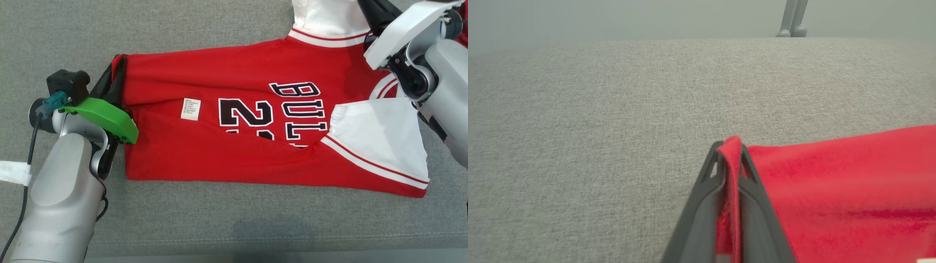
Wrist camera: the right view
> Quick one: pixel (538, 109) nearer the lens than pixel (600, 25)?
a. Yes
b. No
a. Yes
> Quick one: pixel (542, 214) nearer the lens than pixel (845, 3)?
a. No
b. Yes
b. Yes
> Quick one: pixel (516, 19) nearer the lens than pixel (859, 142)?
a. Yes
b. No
b. No
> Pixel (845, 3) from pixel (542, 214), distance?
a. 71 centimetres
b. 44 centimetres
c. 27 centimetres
a. 71 centimetres
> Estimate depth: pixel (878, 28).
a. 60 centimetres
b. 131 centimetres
a. 60 centimetres
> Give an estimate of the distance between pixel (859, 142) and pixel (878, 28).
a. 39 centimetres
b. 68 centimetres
b. 68 centimetres
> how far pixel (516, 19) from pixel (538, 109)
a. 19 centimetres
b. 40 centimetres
b. 40 centimetres
